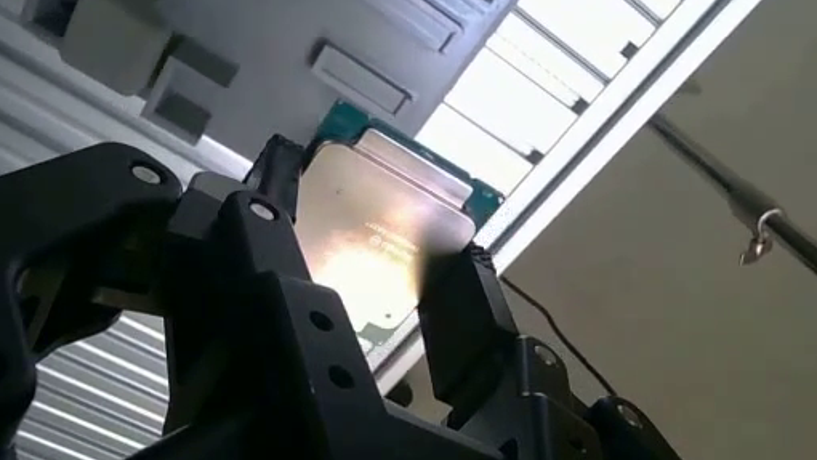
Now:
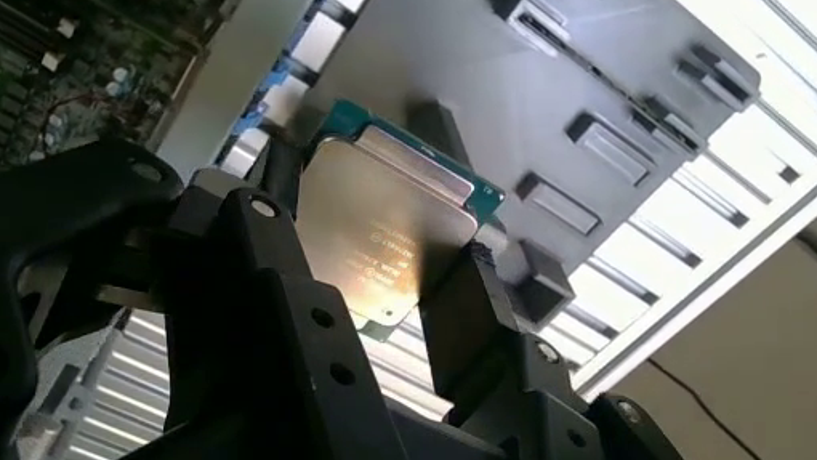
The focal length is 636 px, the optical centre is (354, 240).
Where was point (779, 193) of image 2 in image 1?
[618, 71]
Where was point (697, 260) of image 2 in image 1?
[540, 156]
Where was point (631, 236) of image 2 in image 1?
[457, 124]
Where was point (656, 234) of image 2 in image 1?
[484, 122]
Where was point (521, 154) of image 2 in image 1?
[308, 16]
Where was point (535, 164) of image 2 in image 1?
[326, 28]
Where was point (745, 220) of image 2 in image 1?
[586, 106]
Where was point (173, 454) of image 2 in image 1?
on the gripper
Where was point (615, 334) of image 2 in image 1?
hidden
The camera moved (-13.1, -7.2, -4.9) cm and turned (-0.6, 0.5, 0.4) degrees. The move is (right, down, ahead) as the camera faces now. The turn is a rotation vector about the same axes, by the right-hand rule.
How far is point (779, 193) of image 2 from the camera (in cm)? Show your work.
In image 1: (618, 71)
Lens distortion: small
Without the rotation = (618, 71) rotated by (0.6, -0.5, -0.4) degrees = (611, 63)
Parallax in x = 611 - 779 = -168 px
Pixels from centre = 611 - 354 = 257 px
Depth = (focal length · move right - pixels from centre · move ahead) / parallax = (636 · (-13.1) - 257 · (-4.9)) / (-168) = (-8331.6 - (-1259.3)) / (-168) = -7072.3 / (-168) = 42.1 cm
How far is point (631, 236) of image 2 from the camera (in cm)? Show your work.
In image 1: (457, 124)
Lens distortion: small
Without the rotation = (457, 124) rotated by (0.6, -0.5, -0.4) degrees = (451, 117)
Parallax in x = 451 - 631 = -180 px
Pixels from centre = 451 - 354 = 97 px
Depth = (focal length · move right - pixels from centre · move ahead) / parallax = (636 · (-13.1) - 97 · (-4.9)) / (-180) = (-8331.6 - (-475.3)) / (-180) = -7856.3 / (-180) = 43.6 cm
